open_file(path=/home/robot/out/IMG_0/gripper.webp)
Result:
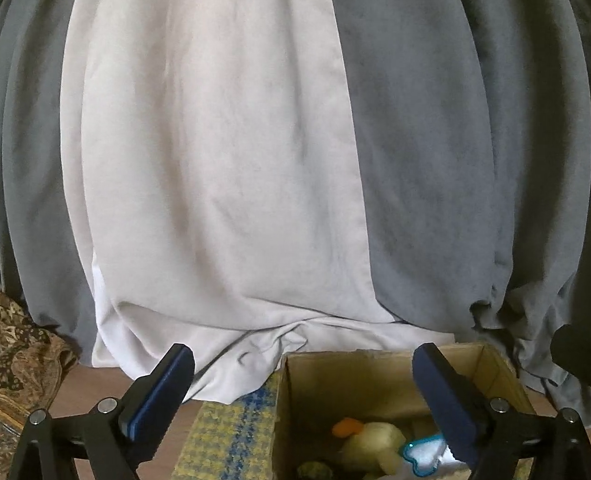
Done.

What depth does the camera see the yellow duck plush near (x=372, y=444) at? 9.3 inches
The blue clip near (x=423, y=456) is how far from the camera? 6.5 inches
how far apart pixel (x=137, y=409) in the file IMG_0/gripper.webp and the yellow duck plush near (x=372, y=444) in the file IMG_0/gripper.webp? 10.6 inches
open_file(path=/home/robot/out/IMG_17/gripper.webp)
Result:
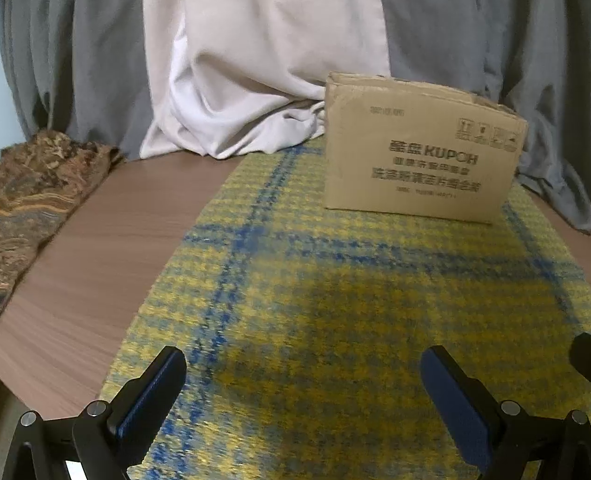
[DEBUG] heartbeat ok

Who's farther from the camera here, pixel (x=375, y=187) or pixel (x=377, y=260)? pixel (x=375, y=187)
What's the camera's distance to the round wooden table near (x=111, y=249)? 12.5 inches
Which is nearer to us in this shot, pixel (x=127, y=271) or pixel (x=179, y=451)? pixel (x=179, y=451)
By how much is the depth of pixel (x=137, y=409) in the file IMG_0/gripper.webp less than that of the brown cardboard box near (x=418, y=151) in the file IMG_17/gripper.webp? 8.5 inches
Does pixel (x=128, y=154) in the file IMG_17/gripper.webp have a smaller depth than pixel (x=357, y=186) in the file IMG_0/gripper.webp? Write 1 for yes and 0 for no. 0
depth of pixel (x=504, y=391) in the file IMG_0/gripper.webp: 8.1 inches
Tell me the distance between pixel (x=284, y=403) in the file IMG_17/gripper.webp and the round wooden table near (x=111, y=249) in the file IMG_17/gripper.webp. 11.6 inches
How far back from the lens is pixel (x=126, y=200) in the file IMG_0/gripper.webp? 10.6 inches
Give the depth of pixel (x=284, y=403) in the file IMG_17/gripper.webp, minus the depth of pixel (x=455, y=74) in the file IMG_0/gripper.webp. -3.1 inches
